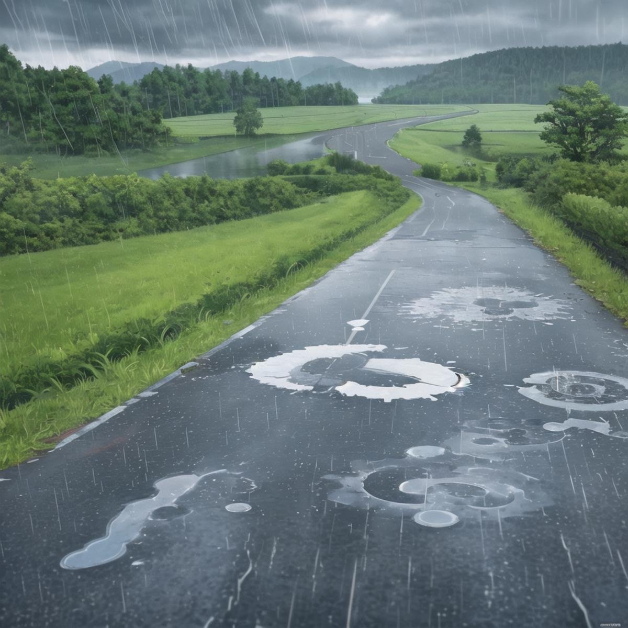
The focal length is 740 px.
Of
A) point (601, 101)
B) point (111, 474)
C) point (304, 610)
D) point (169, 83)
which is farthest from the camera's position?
point (169, 83)

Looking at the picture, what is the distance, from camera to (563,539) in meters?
4.89

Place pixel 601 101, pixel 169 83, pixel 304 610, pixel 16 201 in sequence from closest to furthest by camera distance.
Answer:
1. pixel 304 610
2. pixel 16 201
3. pixel 601 101
4. pixel 169 83

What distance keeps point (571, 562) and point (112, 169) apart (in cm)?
3760

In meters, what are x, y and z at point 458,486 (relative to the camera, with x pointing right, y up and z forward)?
(1.13, -1.36, 5.85)

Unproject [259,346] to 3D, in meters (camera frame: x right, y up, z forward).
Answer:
(-0.83, -0.49, 11.22)

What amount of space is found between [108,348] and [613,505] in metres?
7.88

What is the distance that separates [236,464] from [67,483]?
4.56 ft

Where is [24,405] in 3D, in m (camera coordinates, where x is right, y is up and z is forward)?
(-3.28, -1.04, 8.41)

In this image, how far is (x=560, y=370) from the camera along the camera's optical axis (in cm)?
939

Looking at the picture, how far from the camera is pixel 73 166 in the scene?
40469 millimetres

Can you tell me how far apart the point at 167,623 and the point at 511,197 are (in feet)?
170

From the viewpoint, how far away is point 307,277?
18719 millimetres

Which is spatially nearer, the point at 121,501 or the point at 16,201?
the point at 121,501

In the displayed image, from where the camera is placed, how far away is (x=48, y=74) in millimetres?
43094

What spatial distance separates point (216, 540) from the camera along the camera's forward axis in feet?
16.3

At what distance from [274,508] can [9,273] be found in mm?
17699

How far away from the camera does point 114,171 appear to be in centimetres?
3797

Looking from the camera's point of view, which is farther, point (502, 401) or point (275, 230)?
point (275, 230)

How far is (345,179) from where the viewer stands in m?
60.7

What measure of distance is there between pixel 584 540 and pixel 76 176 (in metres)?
33.5

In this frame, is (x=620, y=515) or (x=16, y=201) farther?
(x=16, y=201)

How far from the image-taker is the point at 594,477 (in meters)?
5.95
